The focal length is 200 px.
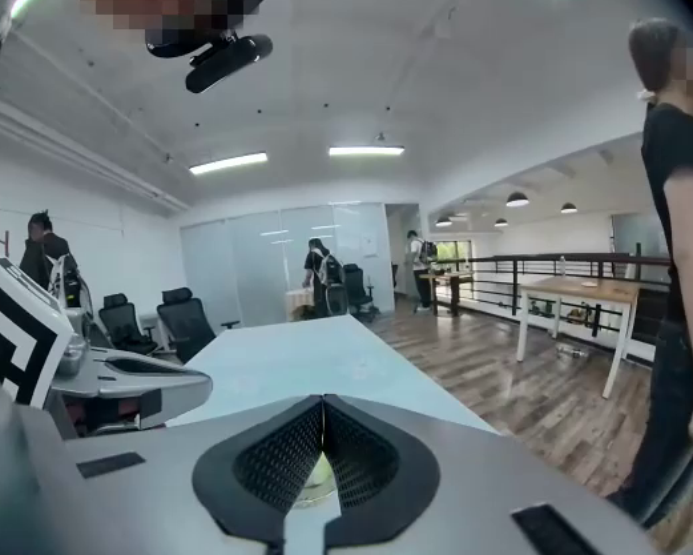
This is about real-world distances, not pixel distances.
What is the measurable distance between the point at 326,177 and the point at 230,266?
8.354ft

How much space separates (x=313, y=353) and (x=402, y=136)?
14.177 ft

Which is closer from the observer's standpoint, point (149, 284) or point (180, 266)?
point (149, 284)

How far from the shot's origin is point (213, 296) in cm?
342.8

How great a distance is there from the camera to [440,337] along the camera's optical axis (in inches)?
96.55

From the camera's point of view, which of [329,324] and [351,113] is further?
[351,113]

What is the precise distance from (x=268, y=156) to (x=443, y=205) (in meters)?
3.555

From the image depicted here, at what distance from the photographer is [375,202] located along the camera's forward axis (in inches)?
157.42

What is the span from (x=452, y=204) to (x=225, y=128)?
4.255 metres

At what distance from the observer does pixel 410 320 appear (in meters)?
3.317

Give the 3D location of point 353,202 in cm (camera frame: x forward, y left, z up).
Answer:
(390.7, -14.2, 147.9)

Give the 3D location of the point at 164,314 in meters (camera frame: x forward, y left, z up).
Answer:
(1.447, 1.710, -0.323)

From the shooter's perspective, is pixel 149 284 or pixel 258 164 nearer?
pixel 149 284

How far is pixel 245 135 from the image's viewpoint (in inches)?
110.83

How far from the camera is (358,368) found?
0.602 m

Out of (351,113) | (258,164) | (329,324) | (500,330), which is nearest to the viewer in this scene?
(329,324)

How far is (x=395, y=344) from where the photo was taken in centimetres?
242.6

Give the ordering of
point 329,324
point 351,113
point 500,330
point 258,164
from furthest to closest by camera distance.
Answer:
1. point 258,164
2. point 351,113
3. point 500,330
4. point 329,324

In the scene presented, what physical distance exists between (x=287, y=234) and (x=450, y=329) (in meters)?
3.182

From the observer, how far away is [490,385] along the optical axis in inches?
52.02

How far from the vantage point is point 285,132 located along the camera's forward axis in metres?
3.018

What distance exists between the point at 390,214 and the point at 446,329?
2.960 metres

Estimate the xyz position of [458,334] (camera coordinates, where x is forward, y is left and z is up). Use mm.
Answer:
(2445, -1492, -734)
